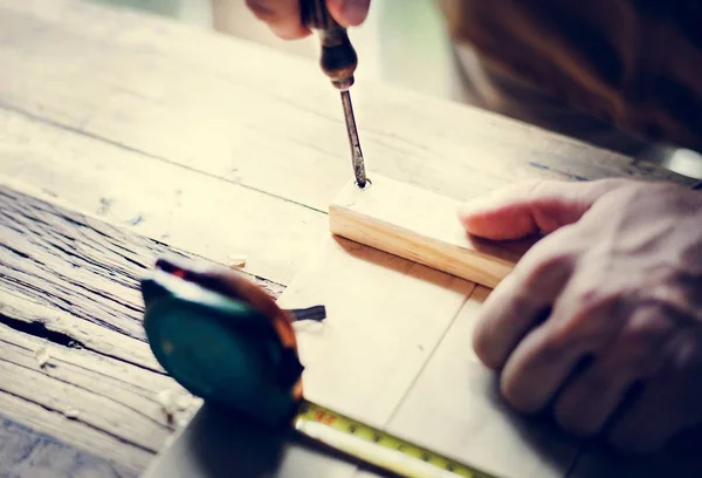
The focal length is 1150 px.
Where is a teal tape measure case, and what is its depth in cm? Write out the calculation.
Pixel: (219, 348)
Edges: (142, 284), (295, 410)
Size in the image = √((295 − 142)² + (410 − 284)²) = 198 px
Actual size ≈ 7.7 cm
Distance = focal length × actual size / size in the image = 1150 × 7.7 / 198 = 44.7 cm
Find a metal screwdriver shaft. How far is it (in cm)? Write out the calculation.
Pixel: (353, 141)
Edges: (345, 90), (362, 188)
Size in the image = √((362 − 345)² + (188 − 90)²) = 99 px
Actual size ≈ 4.7 cm
Distance = focal length × actual size / size in the image = 1150 × 4.7 / 99 = 54.6 cm
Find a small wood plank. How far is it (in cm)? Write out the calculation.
Pixel: (418, 230)
Edges: (336, 199), (511, 267)
Size in the image = √((511 − 336)² + (267 − 199)²) = 188 px
Actual size ≈ 8.8 cm
Distance = focal length × actual size / size in the image = 1150 × 8.8 / 188 = 53.8 cm
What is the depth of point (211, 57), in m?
0.68
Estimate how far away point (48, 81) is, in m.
0.66
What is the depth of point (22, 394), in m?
0.50
